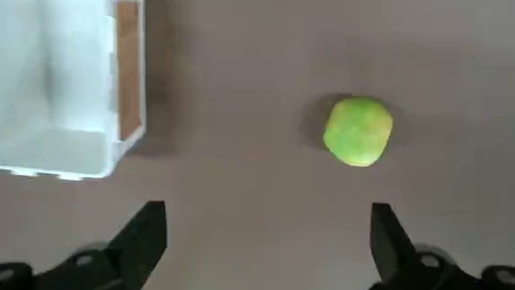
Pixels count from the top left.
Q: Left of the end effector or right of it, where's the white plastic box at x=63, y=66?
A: I'd say left.
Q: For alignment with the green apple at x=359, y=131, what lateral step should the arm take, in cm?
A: 8.3 centimetres to the right, more or less.
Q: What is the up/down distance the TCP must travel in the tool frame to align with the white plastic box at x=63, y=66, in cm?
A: Offset is 4.9 centimetres up.
